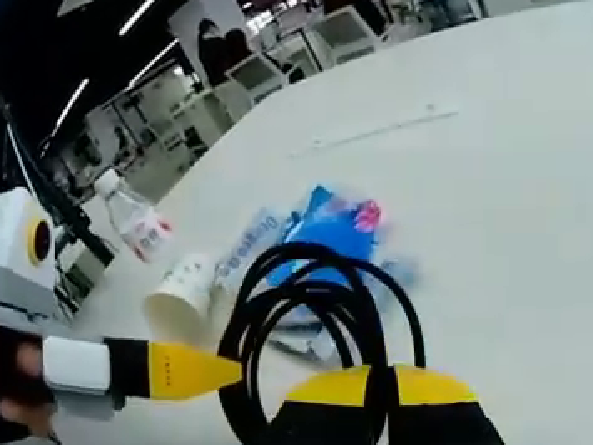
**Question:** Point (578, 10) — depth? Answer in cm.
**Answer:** 51.0 cm.

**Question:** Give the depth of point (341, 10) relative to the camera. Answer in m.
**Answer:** 2.314 m.

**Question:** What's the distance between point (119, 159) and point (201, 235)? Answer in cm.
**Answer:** 536.6 cm.

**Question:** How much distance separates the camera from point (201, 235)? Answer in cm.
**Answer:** 55.3 cm.

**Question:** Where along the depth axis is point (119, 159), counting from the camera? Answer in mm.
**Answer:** 5072 mm.

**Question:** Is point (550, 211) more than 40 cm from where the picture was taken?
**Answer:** No.

